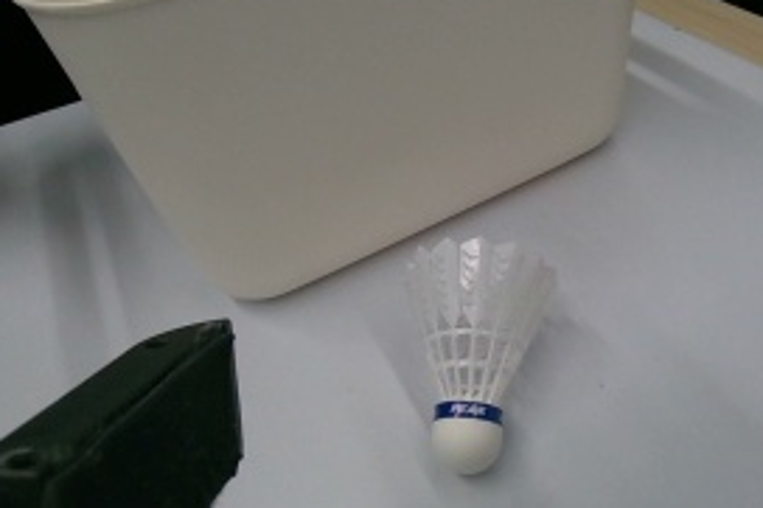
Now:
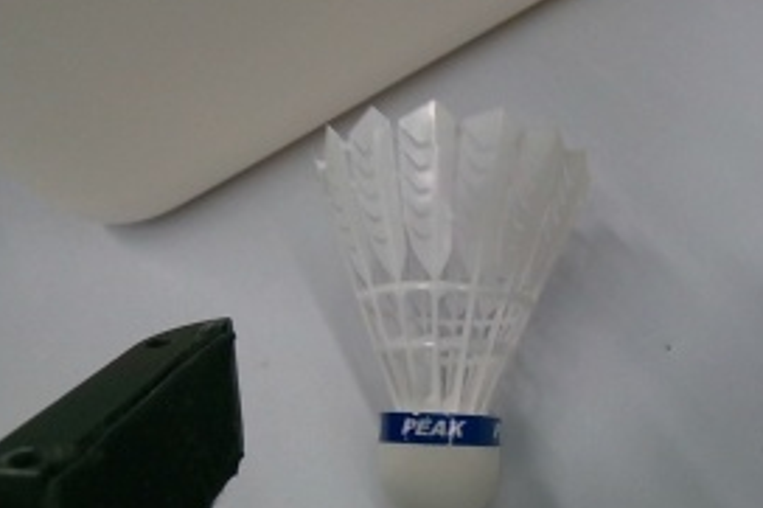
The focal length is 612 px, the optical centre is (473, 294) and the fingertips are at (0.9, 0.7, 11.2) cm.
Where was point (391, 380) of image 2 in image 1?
[443, 386]
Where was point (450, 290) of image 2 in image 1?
[481, 334]
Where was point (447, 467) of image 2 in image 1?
[475, 431]
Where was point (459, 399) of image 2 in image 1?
[483, 396]
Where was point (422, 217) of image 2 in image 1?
[469, 294]
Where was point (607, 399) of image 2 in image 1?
[565, 413]
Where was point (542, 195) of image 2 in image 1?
[533, 289]
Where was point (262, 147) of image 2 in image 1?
[355, 255]
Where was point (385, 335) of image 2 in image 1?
[442, 359]
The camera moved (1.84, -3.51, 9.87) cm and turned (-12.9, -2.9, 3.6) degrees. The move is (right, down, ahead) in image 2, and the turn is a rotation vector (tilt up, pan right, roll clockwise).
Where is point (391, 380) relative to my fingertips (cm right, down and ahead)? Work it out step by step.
Same point in image 1: (443, 386)
Lens distortion: small
Corrected for the turn = (443, 386) rotated by (12.9, 2.9, -3.6) degrees = (476, 248)
Disparity in y = 248 - 380 = -132 px
Pixels from centre = 248 - 294 = -46 px
Depth = (focal length · move down - pixels from centre · move ahead) / disparity = (612 · (-3.51) - (-46) · 9.87) / (-132) = (-2148.12 - (-454.02)) / (-132) = -1694.1 / (-132) = 12.8 cm
Right of the camera = (x - centre x) · depth / focal length = (391 - 473) · 12.8 / 612 = -1.7 cm
Down from the camera = (y - centre y) · depth / focal length = (380 - 294) · 12.8 / 612 = 1.8 cm
From the fingertips = (right, down, depth) - fingertips = (-1.7, 1.8, 12.8) - (0.9, 0.7, 11.2) = (-2.6, 1.1, 1.6) cm
Is that point where the fingertips would close? maybe
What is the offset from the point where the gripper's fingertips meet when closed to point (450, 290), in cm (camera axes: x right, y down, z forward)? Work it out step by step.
Same point in image 1: (481, 334)
Lens distortion: small
Corrected for the turn = (481, 334) rotated by (12.9, 2.9, -3.6) degrees = (511, 194)
Disparity in y = 194 - 290 = -96 px
Pixels from centre = 194 - 294 = -100 px
Depth = (focal length · move down - pixels from centre · move ahead) / disparity = (612 · (-3.51) - (-100) · 9.87) / (-96) = (-2148.12 - (-987)) / (-96) = -1161.12 / (-96) = 12.1 cm
Right of the camera = (x - centre x) · depth / focal length = (450 - 473) · 12.1 / 612 = -0.5 cm
Down from the camera = (y - centre y) · depth / focal length = (290 - 294) · 12.1 / 612 = -0.1 cm
From the fingertips = (right, down, depth) - fingertips = (-0.5, -0.1, 12.1) - (0.9, 0.7, 11.2) = (-1.4, -0.8, 0.9) cm
Is that point where the fingertips would close? maybe
